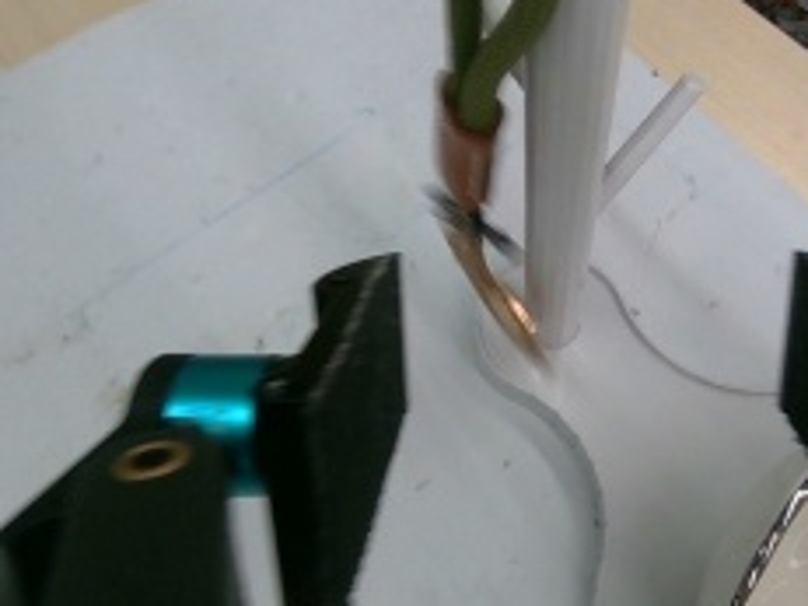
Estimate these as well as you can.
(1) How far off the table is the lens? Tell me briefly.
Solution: The camera is at 270 millimetres.
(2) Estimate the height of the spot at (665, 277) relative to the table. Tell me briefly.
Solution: It's 0 millimetres up.
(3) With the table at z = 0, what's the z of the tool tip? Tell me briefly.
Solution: I'd estimate 167 millimetres.
